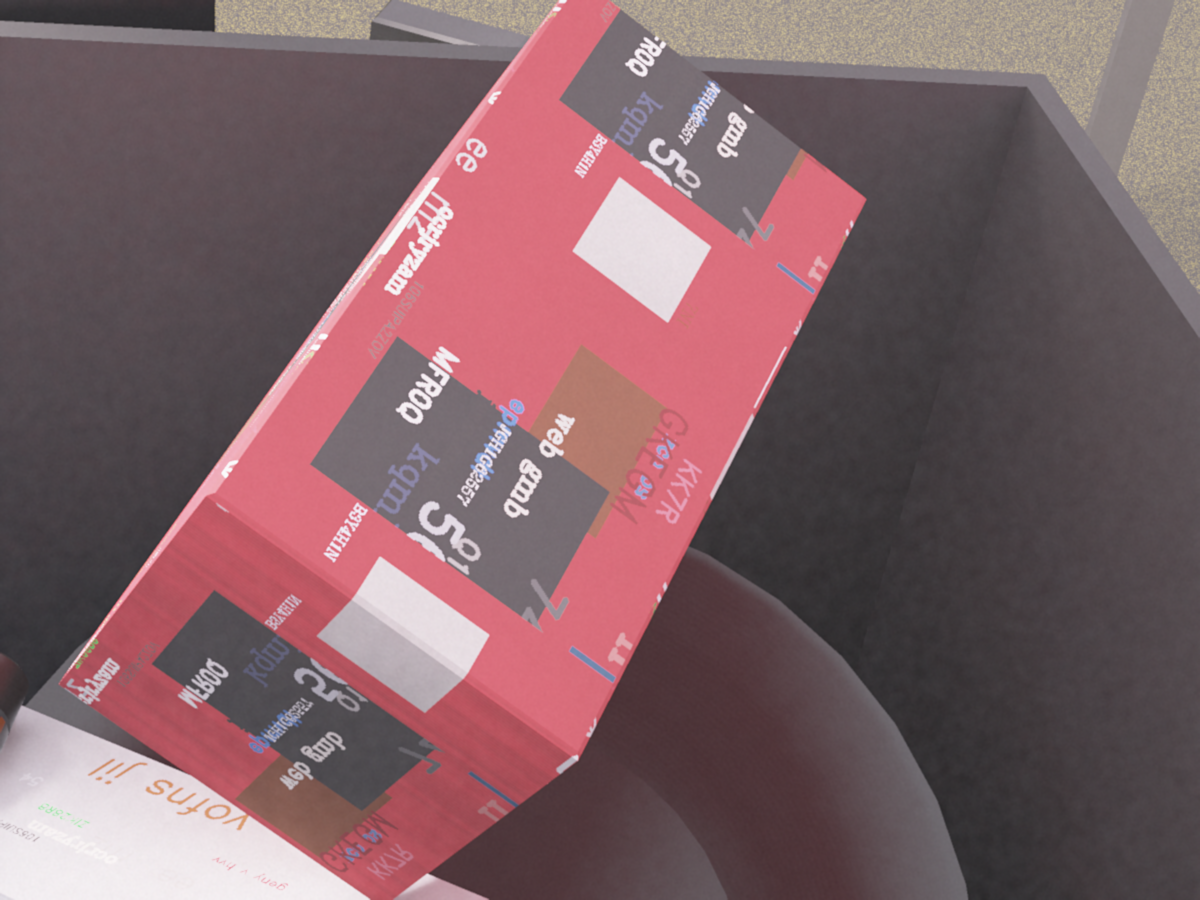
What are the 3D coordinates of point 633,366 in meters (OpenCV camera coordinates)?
(0.005, -0.013, 0.371)

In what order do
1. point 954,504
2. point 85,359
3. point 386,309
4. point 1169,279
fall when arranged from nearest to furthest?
point 386,309 < point 1169,279 < point 85,359 < point 954,504

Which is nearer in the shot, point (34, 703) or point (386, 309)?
point (386, 309)

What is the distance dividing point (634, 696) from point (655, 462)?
13.5 centimetres

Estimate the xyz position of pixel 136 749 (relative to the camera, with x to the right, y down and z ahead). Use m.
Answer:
(-0.096, 0.062, 0.480)

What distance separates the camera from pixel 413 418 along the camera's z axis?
0.346m

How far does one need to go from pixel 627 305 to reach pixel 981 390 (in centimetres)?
17.8

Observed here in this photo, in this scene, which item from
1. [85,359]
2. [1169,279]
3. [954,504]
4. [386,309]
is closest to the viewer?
[386,309]

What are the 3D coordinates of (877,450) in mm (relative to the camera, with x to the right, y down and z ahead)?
(68, 0, 567)

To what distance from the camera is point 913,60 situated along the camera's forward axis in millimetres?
3193

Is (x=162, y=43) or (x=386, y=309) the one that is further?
(x=162, y=43)

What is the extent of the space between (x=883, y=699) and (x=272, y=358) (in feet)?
0.605

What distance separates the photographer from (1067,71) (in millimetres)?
3241

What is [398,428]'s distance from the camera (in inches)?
13.52

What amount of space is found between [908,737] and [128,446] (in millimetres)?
203

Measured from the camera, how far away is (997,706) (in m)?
0.524

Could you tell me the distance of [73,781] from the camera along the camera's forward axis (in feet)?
1.381

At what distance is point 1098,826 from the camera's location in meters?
0.474

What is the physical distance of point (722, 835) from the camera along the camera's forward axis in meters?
0.478

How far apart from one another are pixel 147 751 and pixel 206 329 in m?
0.093

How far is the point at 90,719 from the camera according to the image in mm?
479

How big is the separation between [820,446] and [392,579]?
247 mm
